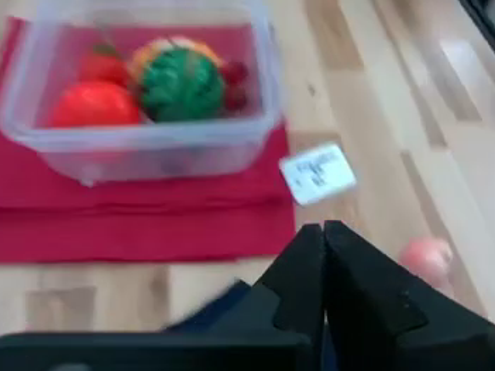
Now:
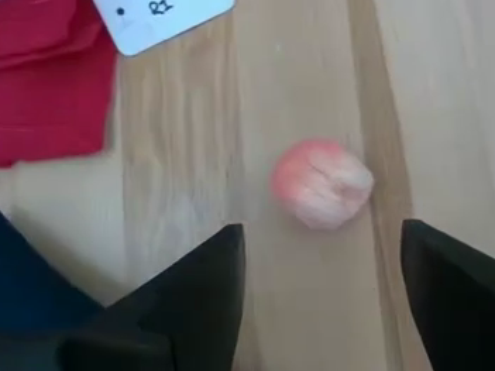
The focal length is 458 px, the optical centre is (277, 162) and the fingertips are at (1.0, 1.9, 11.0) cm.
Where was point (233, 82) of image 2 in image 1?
[363, 219]
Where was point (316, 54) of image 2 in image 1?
[403, 206]
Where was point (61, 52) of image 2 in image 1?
[274, 198]
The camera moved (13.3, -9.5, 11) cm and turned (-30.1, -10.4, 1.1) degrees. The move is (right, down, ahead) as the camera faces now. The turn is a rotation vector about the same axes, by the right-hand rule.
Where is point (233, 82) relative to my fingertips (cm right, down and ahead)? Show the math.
In image 1: (363, 219)
Lens distortion: small
With the camera's turn undone = (363, 219) rotated by (30.1, 10.4, -1.1) degrees = (465, -40)
Shift in x = 465 - 233 = 232 px
Pixels from centre = 465 - 277 = 188 px
Depth = (focal length * move right - pixels from centre * move ahead) / shift = (458 * 13.3 - 188 * 11) / 232 = (6091.4 - 2068) / 232 = 4023.4 / 232 = 17.3 cm
Right of the camera = (x - centre x) * depth / focal length = (233 - 277) * 17.3 / 458 = -1.7 cm
Down from the camera = (y - centre y) * depth / focal length = (82 - 162) * 17.3 / 458 = -3.0 cm
Offset = (right, down, depth) - fingertips = (-1.7, -3.0, 17.3) - (1.0, 1.9, 11.0) = (-2.7, -4.9, 6.3) cm
If I closed now, would that point be between the fingertips? no
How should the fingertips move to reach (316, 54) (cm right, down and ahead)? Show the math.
In image 1: (403, 206)
Lens distortion: small
With the camera's turn undone = (403, 206) rotated by (30.1, 10.4, -1.1) degrees = (517, -59)
Shift in x = 517 - 316 = 201 px
Pixels from centre = 517 - 277 = 240 px
Depth = (focal length * move right - pixels from centre * move ahead) / shift = (458 * 13.3 - 240 * 11) / 201 = (6091.4 - 2640) / 201 = 3451.4 / 201 = 17.2 cm
Right of the camera = (x - centre x) * depth / focal length = (316 - 277) * 17.2 / 458 = 1.5 cm
Down from the camera = (y - centre y) * depth / focal length = (54 - 162) * 17.2 / 458 = -4.1 cm
Offset = (right, down, depth) - fingertips = (1.5, -4.1, 17.2) - (1.0, 1.9, 11.0) = (0.5, -6.0, 6.2) cm
If I closed now, would that point be between the fingertips? no
